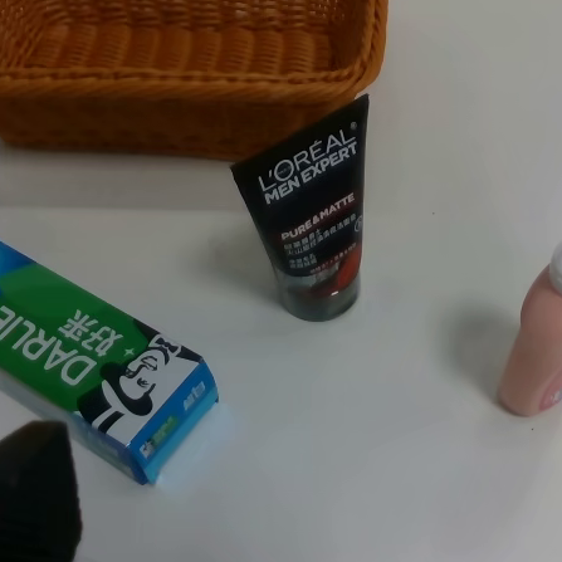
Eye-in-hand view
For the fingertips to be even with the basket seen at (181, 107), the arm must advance 36.4 centimeters.
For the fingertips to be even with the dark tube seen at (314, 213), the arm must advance 26.9 centimeters.
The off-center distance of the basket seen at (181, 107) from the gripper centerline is 11.3 centimeters left.
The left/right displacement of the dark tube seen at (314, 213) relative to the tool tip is 2.9 centimeters left.
